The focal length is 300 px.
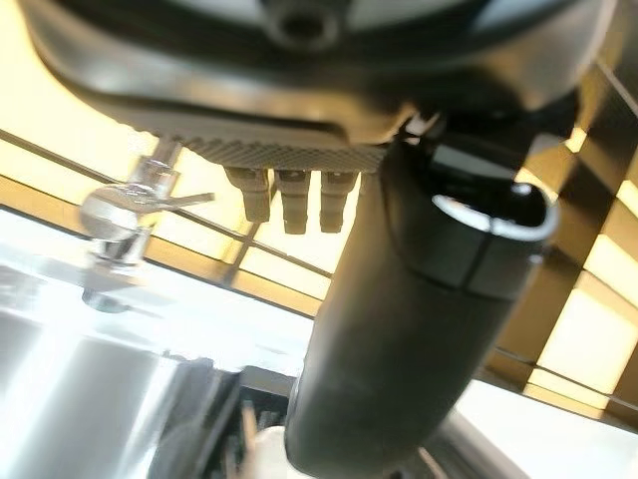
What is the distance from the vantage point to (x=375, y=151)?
0.066 meters

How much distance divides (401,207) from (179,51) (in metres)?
0.043

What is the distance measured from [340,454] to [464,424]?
0.040 meters

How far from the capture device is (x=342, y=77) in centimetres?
4.8

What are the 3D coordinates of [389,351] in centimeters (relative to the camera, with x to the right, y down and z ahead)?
(1.2, 2.1, 6.5)

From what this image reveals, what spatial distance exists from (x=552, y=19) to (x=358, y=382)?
0.074 metres

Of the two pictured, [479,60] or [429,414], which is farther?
[429,414]

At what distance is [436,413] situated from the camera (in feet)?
0.236

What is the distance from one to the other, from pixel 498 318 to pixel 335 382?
0.135ft

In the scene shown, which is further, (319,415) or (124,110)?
(319,415)

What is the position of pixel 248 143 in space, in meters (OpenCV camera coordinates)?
(-0.019, -0.025, 0.067)

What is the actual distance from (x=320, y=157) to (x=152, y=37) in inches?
1.46

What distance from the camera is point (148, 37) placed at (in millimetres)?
42

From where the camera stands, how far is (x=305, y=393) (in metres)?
0.086

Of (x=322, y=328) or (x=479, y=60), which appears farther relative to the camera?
(x=322, y=328)

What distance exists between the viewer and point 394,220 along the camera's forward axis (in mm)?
57

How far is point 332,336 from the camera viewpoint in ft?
0.243

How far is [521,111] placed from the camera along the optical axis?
2.06 inches

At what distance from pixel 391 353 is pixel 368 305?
0.011 meters

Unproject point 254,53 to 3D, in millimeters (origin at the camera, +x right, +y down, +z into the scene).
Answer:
(-12, -30, 46)

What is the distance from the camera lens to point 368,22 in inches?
1.66
